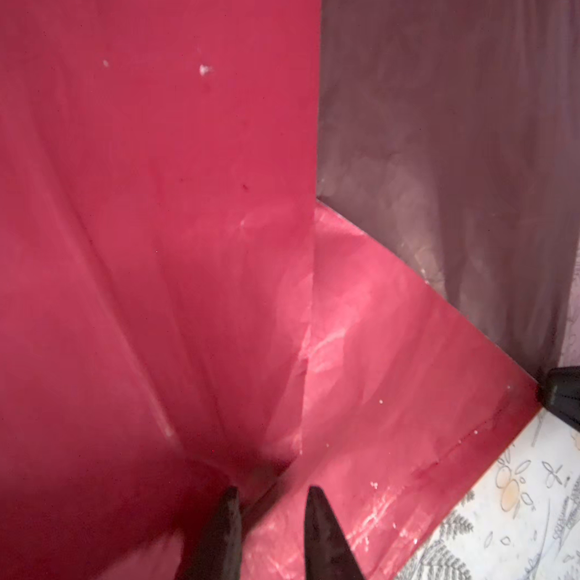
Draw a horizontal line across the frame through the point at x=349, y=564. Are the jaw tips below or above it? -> above
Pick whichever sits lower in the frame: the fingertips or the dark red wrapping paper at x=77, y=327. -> the fingertips
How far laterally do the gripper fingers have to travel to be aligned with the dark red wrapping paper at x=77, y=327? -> left by 4.0 cm
